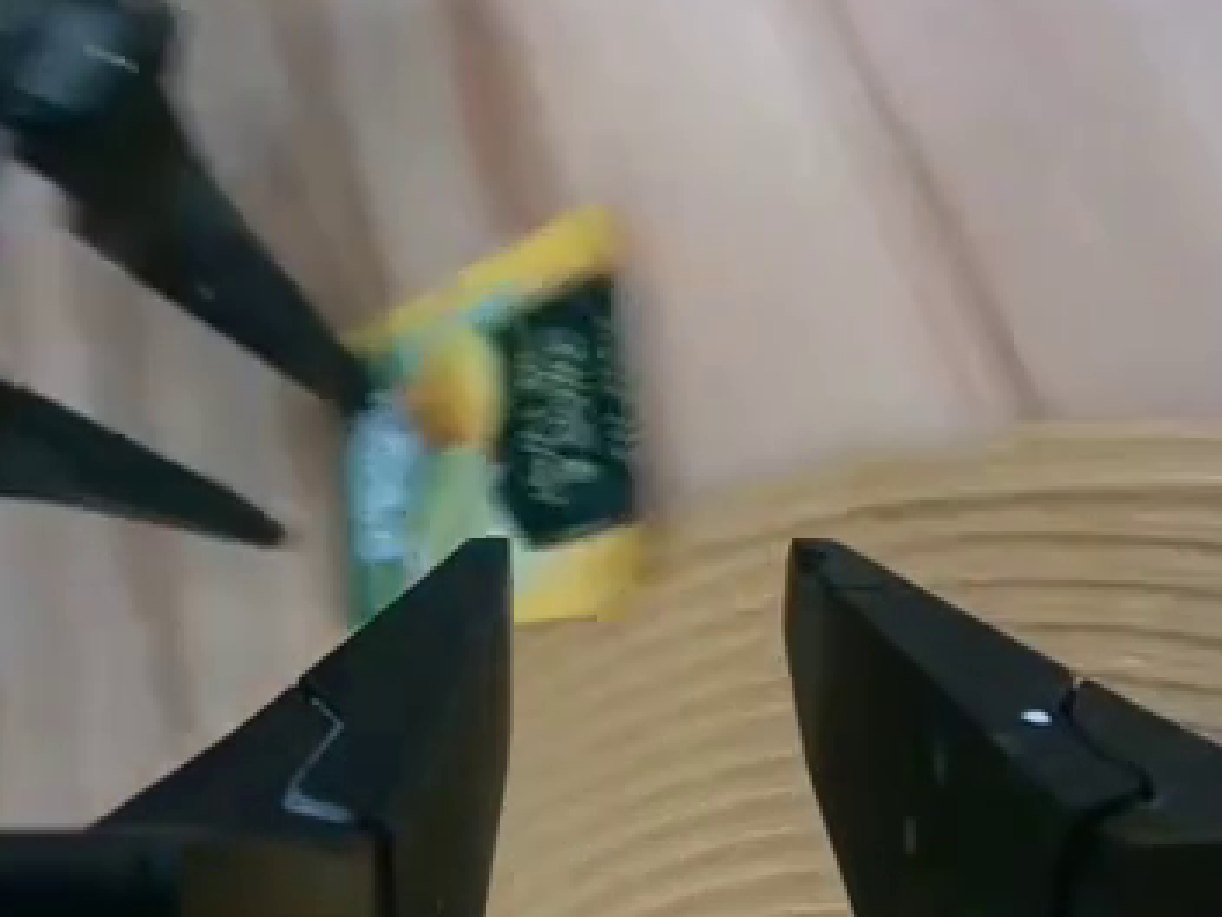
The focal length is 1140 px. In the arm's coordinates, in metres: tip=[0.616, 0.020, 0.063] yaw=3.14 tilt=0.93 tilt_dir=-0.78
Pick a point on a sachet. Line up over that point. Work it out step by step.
Sachet: pixel (501, 418)
Going straight down, the gripper lands at: (937, 624)
Offset right in the image ≈ -0.076 m
Offset up in the image ≈ 0.039 m
Image right, in the arm's axes = (cos(yaw), sin(yaw)) = (cos(3.14), sin(3.14)) = (-1.000, 0.002)
Image up, in the arm's axes = (-sin(yaw), cos(yaw)) = (-0.002, -1.000)
Move = offset right × image right + offset up × image up = -0.076 × (-1.000, 0.002) + 0.039 × (-0.002, -1.000) = (0.076, -0.039) m
Target = tip + move = (0.616, 0.020) + (0.076, -0.039) = (0.692, -0.019) m
Distance to move = √(0.076² + (-0.039)²) = 0.085 m
Lined up already (within 0.02 m)? 0.085 ≥ 0.02, so no
